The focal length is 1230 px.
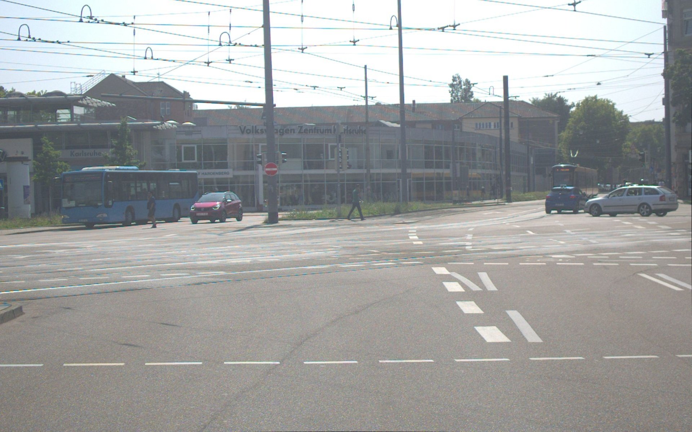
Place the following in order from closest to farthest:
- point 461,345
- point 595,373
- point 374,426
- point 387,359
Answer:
point 374,426 → point 595,373 → point 387,359 → point 461,345

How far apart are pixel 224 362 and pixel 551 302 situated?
697 cm

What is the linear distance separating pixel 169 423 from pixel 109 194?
5625 centimetres

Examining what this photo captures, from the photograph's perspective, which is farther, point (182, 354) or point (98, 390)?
point (182, 354)

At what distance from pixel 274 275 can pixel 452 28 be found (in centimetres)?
1242

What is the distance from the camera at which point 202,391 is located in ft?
31.4

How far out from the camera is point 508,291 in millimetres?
18615

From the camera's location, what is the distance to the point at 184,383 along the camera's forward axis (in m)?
10.1

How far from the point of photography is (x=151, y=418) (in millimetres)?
8425

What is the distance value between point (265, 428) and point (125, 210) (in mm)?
54590

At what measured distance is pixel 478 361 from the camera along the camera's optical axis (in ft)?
37.2

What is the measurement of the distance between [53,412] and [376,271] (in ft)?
44.9

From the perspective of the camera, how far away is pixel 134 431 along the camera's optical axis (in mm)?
7894

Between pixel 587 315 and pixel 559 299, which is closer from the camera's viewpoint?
pixel 587 315

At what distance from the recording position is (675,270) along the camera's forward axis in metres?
22.4

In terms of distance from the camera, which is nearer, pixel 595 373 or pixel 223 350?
pixel 595 373

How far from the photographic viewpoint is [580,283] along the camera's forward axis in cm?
1973

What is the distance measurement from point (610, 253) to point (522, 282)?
7.03m

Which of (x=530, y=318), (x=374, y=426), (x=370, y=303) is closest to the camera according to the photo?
(x=374, y=426)

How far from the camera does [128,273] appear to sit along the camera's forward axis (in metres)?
23.0

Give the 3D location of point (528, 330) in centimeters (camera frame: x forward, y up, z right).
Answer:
(1374, -131, 205)

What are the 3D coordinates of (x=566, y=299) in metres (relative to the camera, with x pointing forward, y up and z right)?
(17.38, -1.23, 3.14)

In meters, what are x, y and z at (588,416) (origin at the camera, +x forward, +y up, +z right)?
(8.54, -1.41, 1.69)
